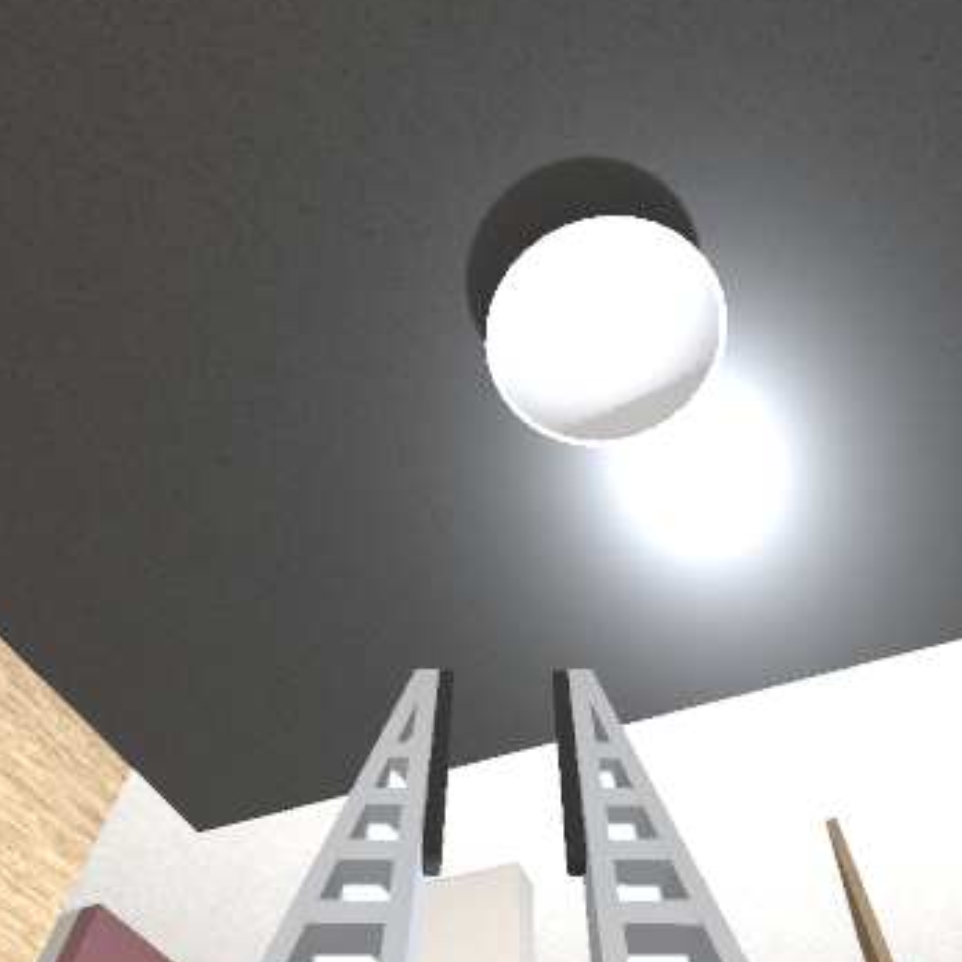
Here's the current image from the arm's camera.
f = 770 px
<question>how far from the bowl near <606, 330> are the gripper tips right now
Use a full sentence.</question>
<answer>Measured from the fingertips, the bowl is 33.8cm away.</answer>
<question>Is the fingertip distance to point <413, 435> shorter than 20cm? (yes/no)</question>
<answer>No</answer>
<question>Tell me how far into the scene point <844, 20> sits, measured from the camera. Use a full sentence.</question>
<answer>The camera sees point <844, 20> at a depth of 35.4cm.</answer>
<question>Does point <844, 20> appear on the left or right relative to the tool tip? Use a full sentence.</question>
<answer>From the hand's current position, point <844, 20> is to the right.</answer>
